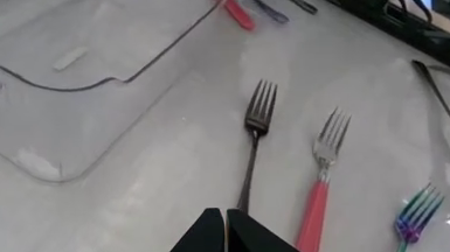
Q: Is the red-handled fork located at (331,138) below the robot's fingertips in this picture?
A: no
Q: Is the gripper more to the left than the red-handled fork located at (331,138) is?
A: yes
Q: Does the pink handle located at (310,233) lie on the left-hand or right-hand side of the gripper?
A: right
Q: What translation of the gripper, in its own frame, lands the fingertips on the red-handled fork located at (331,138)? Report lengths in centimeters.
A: 15.0 centimeters right; 6.8 centimeters down; 31.3 centimeters forward
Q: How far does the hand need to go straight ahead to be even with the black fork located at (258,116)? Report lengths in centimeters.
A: 29.9 centimeters
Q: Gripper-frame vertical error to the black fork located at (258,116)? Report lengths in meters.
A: 0.039 meters down
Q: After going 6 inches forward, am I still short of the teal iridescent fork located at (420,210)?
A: yes
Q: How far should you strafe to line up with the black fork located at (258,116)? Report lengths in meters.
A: 0.064 meters right
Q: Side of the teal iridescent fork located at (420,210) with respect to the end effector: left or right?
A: right
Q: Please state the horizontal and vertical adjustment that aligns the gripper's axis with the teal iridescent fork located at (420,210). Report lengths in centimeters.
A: 22.6 centimeters right; 12.5 centimeters down
